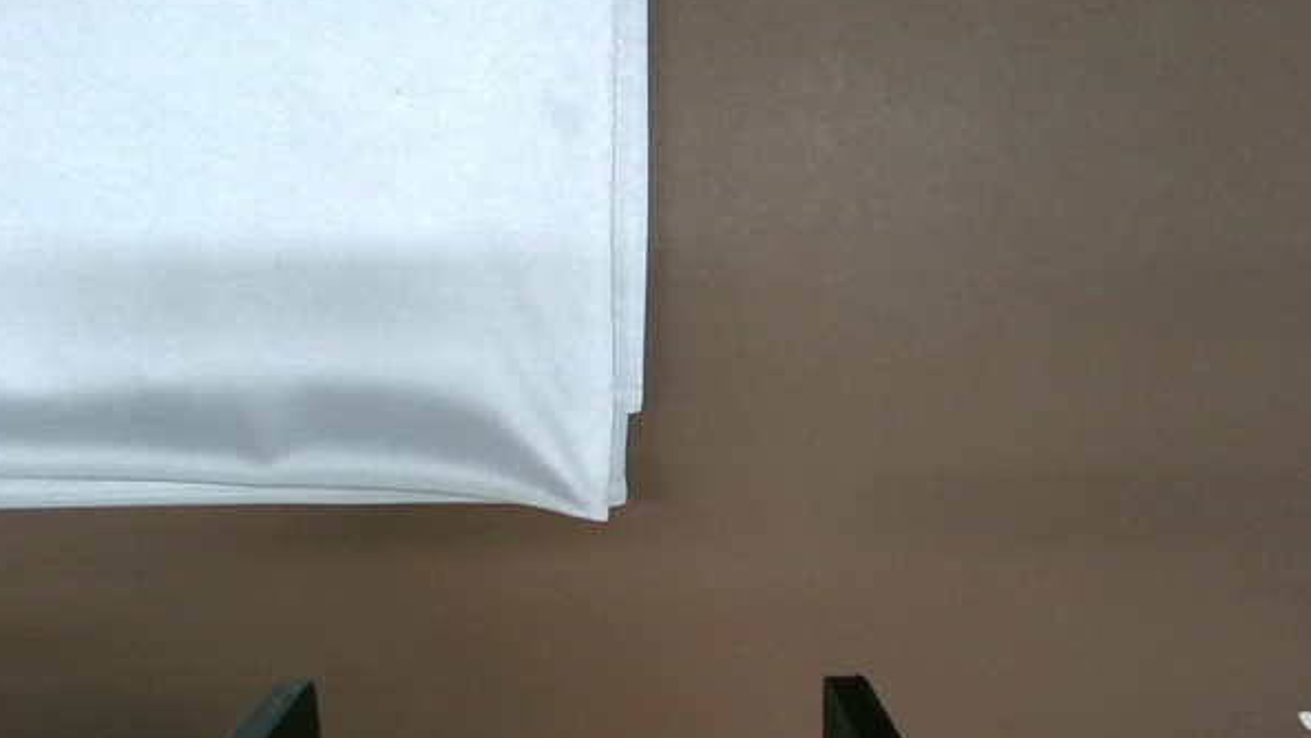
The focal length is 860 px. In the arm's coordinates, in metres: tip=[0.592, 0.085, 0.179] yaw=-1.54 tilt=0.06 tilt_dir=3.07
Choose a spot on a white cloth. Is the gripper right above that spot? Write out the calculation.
White cloth: at (275, 155)
Where the gripper would land: (600, 463)
Offset right in the image ≈ -0.118 m
Offset up in the image ≈ 0.115 m
Image right, in the arm's axes = (cos(yaw), sin(yaw)) = (cos(-1.54), sin(-1.54)) = (0.031, -1.000)
Image up, in the arm's axes = (-sin(yaw), cos(yaw)) = (1.000, 0.031)
Move = offset right · image right + offset up · image up = -0.118 · (0.031, -1.000) + 0.115 · (1.000, 0.031) = (0.111, 0.122) m
New position = tip + move = (0.592, 0.085) + (0.111, 0.122) = (0.703, 0.207) m
Length of the move = √(0.111² + 0.122²) = 0.165 m
Lined up (within 0.02 m)? 0.165 ≥ 0.02, so no
